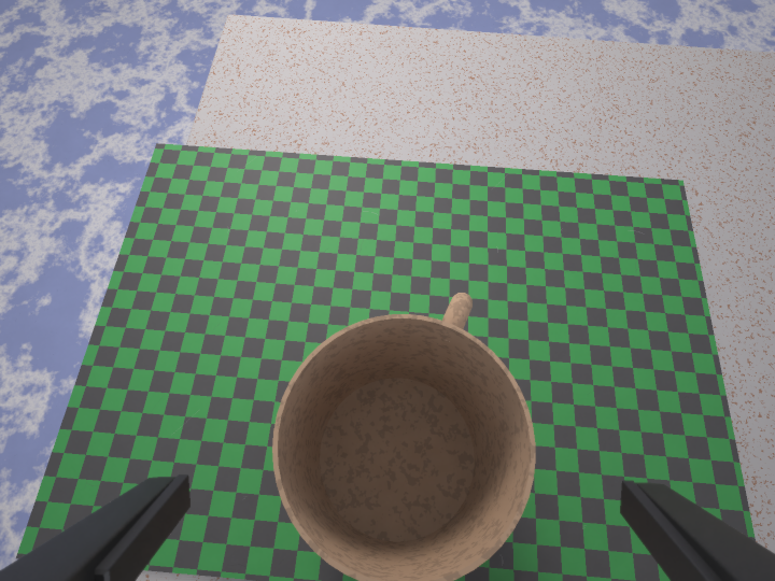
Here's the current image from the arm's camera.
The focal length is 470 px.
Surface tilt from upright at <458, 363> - 2°
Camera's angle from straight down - 23°
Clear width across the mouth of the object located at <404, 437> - 9.0 cm
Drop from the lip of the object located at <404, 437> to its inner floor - 8.9 cm
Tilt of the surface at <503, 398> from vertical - 1°
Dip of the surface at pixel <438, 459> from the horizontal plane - 0°
